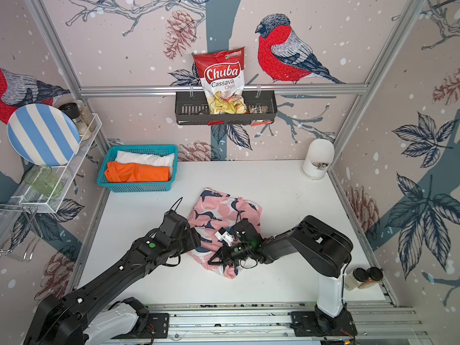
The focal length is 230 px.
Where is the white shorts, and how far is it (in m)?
(167, 161), 1.139 m
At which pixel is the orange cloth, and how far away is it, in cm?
(115, 171), 108.1 cm
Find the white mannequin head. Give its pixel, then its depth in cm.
(321, 151), 112.1 cm
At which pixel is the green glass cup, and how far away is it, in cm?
(42, 177), 72.0 cm
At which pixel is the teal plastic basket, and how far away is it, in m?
(144, 168), 1.118 m
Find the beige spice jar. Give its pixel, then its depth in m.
(85, 114), 0.865 m
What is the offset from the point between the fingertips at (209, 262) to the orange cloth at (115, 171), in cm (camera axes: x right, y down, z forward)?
-45.0, -35.7, 20.7
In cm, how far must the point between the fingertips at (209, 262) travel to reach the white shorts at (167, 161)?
53.2
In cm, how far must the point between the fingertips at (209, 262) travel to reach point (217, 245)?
7.6
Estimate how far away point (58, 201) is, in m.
0.691
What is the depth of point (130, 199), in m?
1.090
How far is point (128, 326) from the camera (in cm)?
61.3
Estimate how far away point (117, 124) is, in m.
1.109
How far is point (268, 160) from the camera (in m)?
1.279
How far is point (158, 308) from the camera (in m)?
0.814
